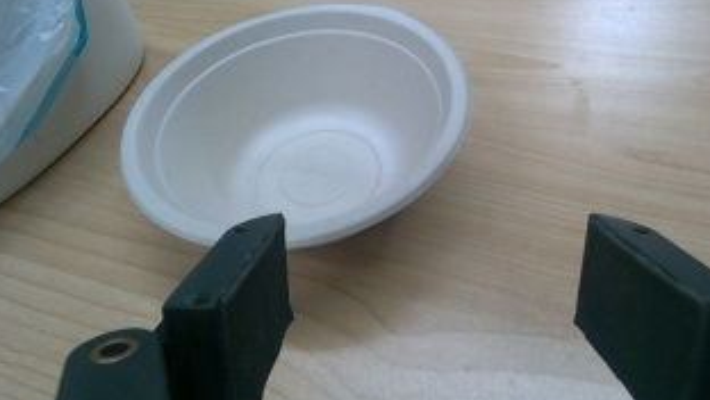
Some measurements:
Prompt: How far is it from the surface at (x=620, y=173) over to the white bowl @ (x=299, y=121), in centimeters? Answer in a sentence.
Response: The real-world distance between the surface at (x=620, y=173) and the white bowl @ (x=299, y=121) is approximately 14.7 cm.

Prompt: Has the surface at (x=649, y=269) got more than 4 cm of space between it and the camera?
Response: Yes.

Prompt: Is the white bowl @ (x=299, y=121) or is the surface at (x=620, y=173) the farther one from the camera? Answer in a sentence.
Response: Of the white bowl @ (x=299, y=121) and the surface at (x=620, y=173), the more remote from the camera is the white bowl @ (x=299, y=121).

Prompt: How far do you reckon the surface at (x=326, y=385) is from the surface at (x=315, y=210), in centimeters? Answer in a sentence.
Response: The straight-line distance between the surface at (x=326, y=385) and the surface at (x=315, y=210) is 7.4 cm.

